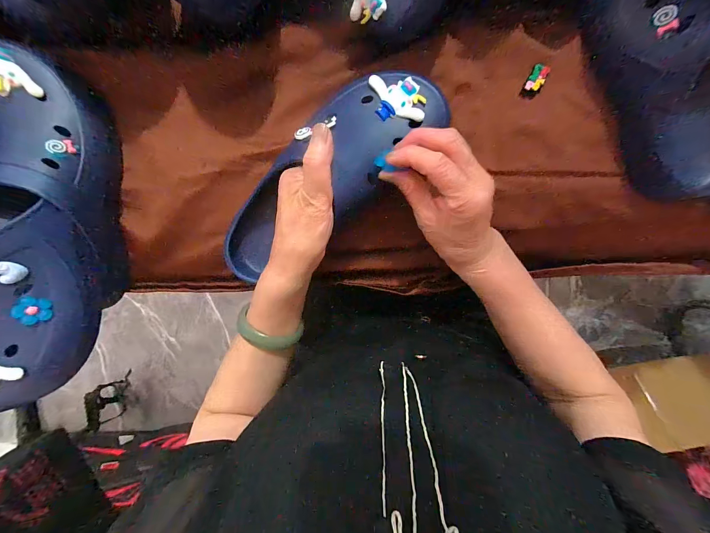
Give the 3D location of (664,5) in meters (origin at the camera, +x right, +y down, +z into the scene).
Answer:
(0.261, -0.220, 0.251)

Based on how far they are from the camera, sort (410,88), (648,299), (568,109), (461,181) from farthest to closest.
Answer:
(648,299) > (568,109) > (410,88) > (461,181)

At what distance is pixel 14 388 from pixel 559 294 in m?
1.191

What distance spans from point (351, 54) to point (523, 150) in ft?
0.676

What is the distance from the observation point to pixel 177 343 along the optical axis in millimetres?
1030

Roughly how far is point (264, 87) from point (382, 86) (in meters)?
0.143

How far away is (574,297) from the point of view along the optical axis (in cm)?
94.4

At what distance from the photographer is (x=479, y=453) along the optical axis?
25.7 centimetres

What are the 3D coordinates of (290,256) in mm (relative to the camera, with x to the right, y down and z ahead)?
(-52, -8, 239)

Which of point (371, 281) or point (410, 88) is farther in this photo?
point (371, 281)

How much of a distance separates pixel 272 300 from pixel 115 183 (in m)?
0.248

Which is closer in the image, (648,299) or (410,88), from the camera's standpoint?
(410,88)

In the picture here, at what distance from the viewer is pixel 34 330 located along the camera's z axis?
0.267 meters

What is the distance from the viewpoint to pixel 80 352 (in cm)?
30.0

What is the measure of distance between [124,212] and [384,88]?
0.324 m

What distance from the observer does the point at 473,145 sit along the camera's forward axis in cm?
32.0

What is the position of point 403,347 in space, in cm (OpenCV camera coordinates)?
(5.4, 9.1, 33.5)

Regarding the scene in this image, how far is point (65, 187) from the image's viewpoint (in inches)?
11.40

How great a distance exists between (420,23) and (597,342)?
1.080 m

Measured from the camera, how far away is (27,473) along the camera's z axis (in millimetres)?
471

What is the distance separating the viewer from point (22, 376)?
0.863 ft

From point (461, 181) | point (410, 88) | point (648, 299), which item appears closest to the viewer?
point (461, 181)
